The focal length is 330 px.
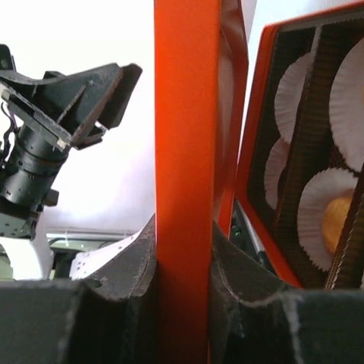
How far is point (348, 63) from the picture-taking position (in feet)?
0.825

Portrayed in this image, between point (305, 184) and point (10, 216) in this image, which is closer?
point (305, 184)

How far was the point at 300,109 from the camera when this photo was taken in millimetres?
279

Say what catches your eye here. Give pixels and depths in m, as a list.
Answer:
- box (255, 129): 0.389 m
- orange lid (186, 113): 0.082 m

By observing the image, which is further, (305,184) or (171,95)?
(305,184)

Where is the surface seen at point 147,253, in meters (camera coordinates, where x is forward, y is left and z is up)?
(0.096, 0.010, -0.021)

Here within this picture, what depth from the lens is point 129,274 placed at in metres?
0.080

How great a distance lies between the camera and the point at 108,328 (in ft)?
0.148

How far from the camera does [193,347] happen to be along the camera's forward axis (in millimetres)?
98

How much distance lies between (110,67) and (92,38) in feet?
1.361

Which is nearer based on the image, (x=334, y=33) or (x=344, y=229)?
(x=344, y=229)

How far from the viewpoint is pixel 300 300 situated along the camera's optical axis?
0.033 m

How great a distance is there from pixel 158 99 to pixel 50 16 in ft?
2.206

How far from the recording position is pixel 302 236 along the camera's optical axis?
299 millimetres

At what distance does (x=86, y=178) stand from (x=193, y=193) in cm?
77.6

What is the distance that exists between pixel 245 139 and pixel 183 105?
12.76 inches

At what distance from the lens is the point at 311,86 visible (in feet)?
0.880

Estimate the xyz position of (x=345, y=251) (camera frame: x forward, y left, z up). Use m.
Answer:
(0.203, -0.102, -0.044)
